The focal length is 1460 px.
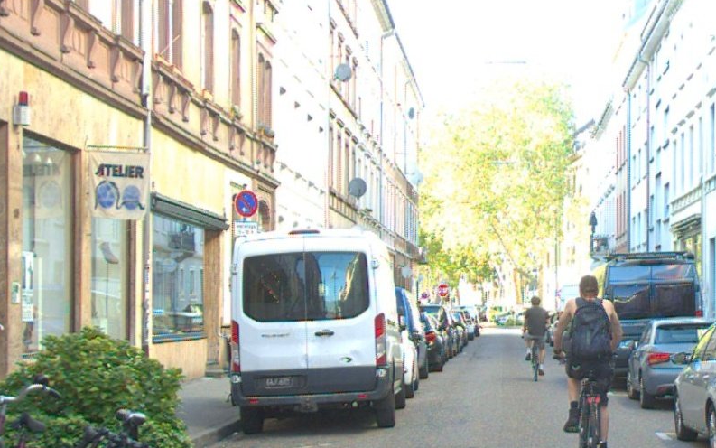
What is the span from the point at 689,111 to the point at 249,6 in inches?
664

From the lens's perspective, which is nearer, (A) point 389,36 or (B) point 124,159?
(B) point 124,159

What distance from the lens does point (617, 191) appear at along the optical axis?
3008 inches

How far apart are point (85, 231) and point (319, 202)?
84.4ft

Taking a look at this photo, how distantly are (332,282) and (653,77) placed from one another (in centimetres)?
4296

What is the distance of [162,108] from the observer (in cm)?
2568

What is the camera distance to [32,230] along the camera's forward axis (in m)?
21.4

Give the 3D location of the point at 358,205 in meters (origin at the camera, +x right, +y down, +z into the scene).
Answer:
(0.08, -0.71, 60.65)

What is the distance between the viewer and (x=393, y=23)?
6954 cm

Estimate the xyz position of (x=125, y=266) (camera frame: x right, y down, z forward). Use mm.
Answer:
(-3708, 664, 24263)

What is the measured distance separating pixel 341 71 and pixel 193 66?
23.1 metres

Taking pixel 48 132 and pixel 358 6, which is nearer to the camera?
pixel 48 132

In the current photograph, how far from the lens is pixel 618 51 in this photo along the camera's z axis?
72.9 meters

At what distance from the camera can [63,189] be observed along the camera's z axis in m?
21.4

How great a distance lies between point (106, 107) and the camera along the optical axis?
73.2 feet

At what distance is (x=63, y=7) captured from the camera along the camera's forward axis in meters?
20.3

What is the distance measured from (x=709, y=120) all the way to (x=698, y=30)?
3.53 m

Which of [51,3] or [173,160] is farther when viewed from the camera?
[173,160]

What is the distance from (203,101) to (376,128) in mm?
38255

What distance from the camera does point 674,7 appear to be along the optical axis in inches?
1965

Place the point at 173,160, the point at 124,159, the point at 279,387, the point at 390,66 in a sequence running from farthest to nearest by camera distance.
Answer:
the point at 390,66 → the point at 173,160 → the point at 124,159 → the point at 279,387

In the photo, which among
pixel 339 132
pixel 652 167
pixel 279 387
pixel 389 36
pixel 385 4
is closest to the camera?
pixel 279 387

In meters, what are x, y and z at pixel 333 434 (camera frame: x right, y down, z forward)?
(-0.30, 2.51, 18.36)
